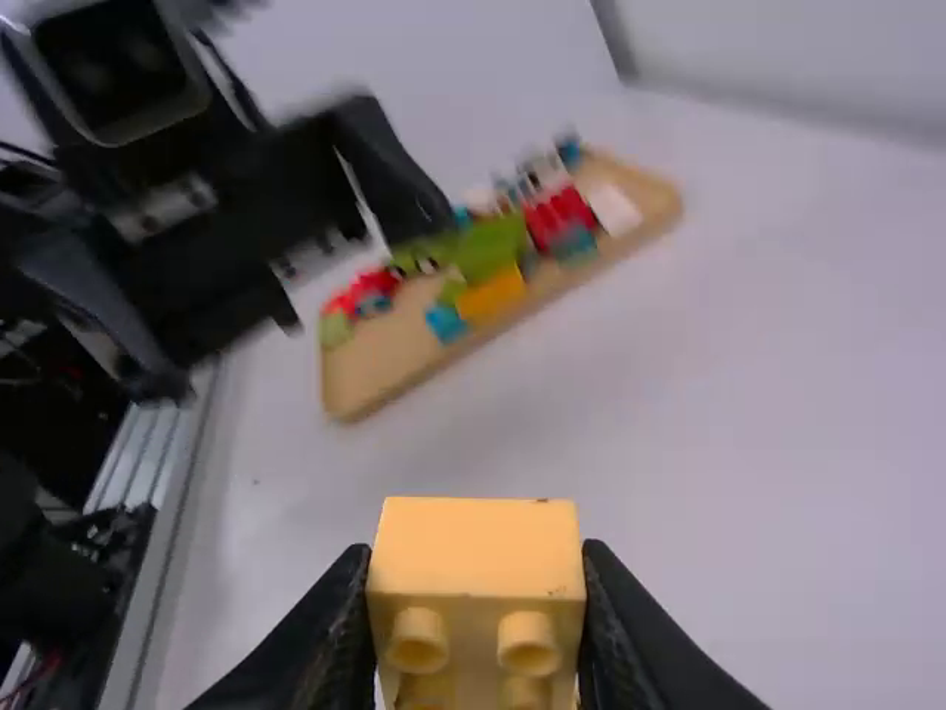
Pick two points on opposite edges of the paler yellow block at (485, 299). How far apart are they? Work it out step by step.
Physical span ≈ 6.2 cm
Endpoints: (460, 313), (523, 279)
Span in pixels = √((523 − 460)² + (313 − 279)²) = 72 px
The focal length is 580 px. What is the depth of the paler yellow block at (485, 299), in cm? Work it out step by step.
Distance from the camera = focal length × physical span / span in pixels = 580 × 6.2 / 72 = 49.9 cm
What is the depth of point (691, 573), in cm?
27.9
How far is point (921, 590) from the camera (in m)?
0.23
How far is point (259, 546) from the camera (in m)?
0.46
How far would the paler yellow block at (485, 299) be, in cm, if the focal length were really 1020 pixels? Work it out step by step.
Distance from the camera = focal length × physical span / span in pixels = 1020 × 6.2 / 72 = 87.8 cm
